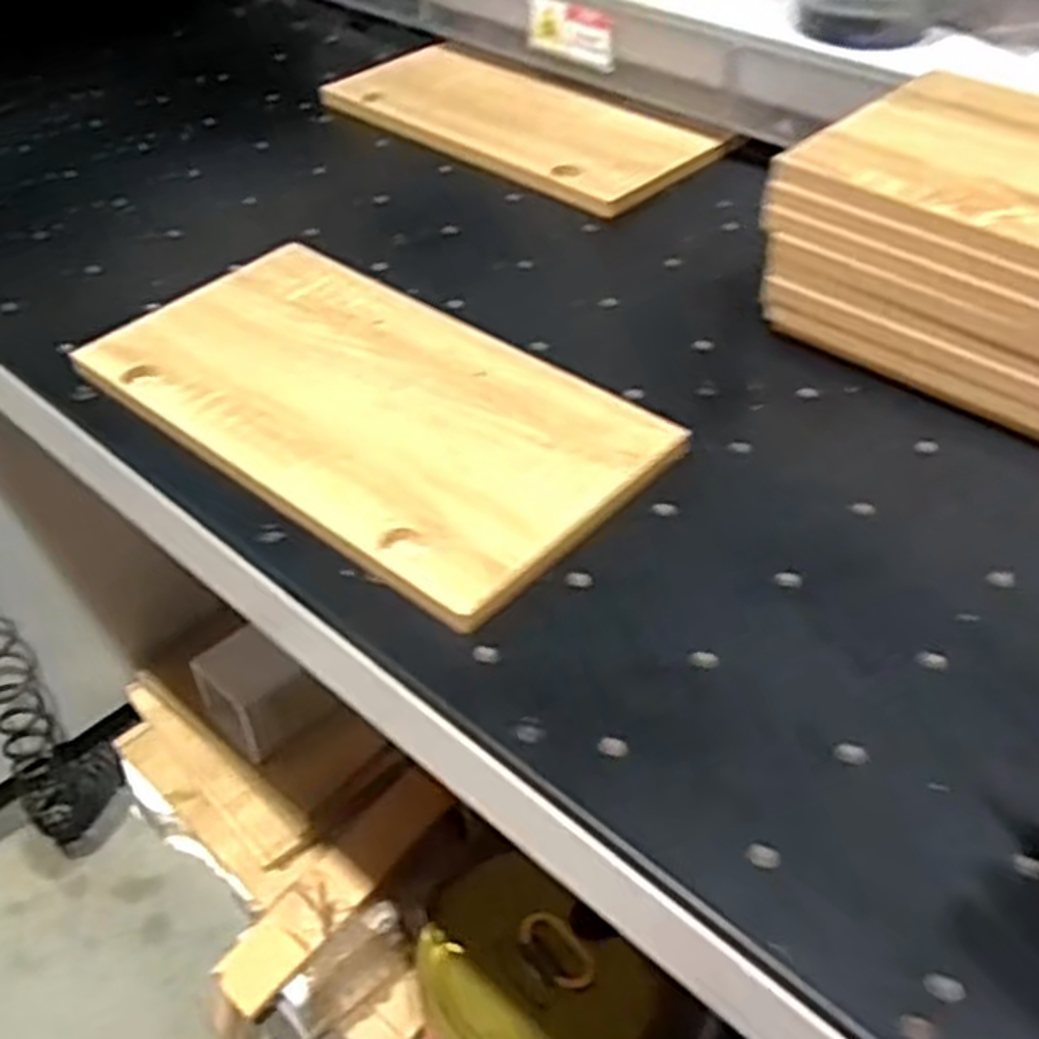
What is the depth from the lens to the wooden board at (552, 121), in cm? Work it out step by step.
Edges: (342, 77), (675, 184)
Actual size across the line of sight: about 31.4 cm
Size in the image = sqrt((675 - 342)^2 + (184 - 77)^2) = 350 px
Focal length: about 1070 px
Depth = focal length * actual size / size in the image = 1070 * 31.4 / 350 = 96.0 cm
